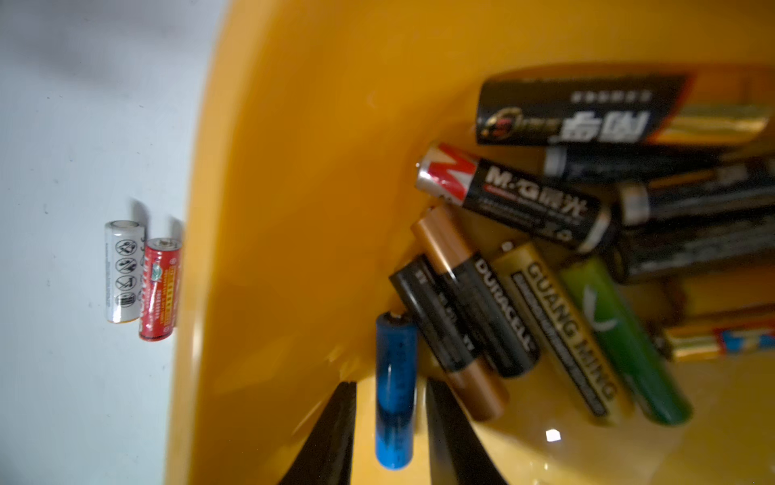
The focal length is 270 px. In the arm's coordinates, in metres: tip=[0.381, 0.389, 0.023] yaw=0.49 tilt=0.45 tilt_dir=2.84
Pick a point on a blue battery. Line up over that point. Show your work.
Blue battery: at (394, 403)
Where the gripper would land: (388, 396)
Offset right in the picture ≈ 0.004 m
Offset up in the picture ≈ 0.003 m
Picture right, in the arm's axes = (cos(yaw), sin(yaw)) = (cos(0.49), sin(0.49)) = (0.882, 0.471)
Picture up, in the arm's axes = (-sin(yaw), cos(yaw)) = (-0.471, 0.882)
Move = offset right · picture right + offset up · picture up = 0.004 · (0.882, 0.471) + 0.003 · (-0.471, 0.882) = (0.002, 0.005) m
New position = tip + move = (0.381, 0.389) + (0.002, 0.005) = (0.383, 0.394) m
Distance to move = √(0.002² + 0.005²) = 0.005 m
Lined up already (within 0.02 m)? 0.005 < 0.02, so yes
